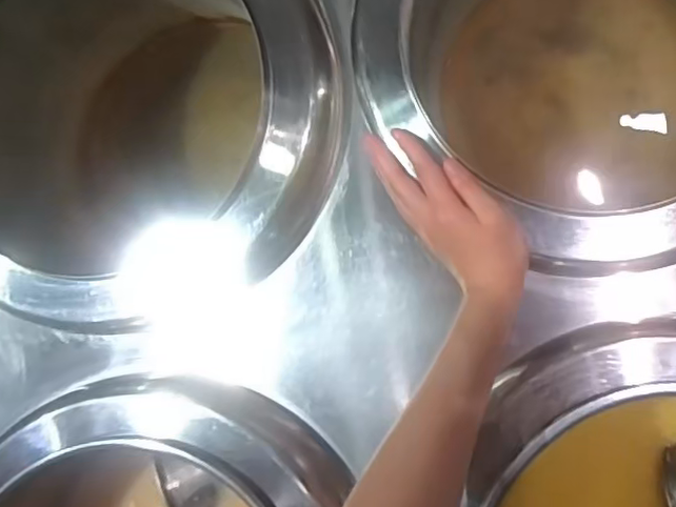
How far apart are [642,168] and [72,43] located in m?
0.583

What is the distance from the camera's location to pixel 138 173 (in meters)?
0.751

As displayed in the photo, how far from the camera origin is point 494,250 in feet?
1.341

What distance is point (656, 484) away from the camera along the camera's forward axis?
0.511 metres

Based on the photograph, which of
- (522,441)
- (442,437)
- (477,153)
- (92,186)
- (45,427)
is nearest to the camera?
(442,437)

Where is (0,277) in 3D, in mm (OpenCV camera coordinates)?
(-263, 14, 557)

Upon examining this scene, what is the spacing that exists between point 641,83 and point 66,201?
61.9cm

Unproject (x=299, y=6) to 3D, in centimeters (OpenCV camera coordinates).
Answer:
(-2.8, -19.3, 47.2)

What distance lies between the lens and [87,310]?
20.71 inches

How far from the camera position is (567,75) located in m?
0.604

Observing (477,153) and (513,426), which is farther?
(477,153)

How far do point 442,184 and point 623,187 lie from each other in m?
0.273

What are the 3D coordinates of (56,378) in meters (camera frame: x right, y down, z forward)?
(-0.221, 0.097, 0.567)

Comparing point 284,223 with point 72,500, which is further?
point 72,500

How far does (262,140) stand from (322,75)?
70 millimetres

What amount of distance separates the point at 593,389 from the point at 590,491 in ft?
0.538

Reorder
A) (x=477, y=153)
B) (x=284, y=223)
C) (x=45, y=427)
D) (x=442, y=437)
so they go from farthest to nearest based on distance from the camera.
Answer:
(x=477, y=153) → (x=45, y=427) → (x=284, y=223) → (x=442, y=437)

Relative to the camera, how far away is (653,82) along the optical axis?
1.880 feet

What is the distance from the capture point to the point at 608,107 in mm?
588

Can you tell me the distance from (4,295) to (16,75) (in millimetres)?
206

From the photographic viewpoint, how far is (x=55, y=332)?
554mm

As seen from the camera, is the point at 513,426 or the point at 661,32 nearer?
the point at 513,426

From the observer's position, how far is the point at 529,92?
0.616m
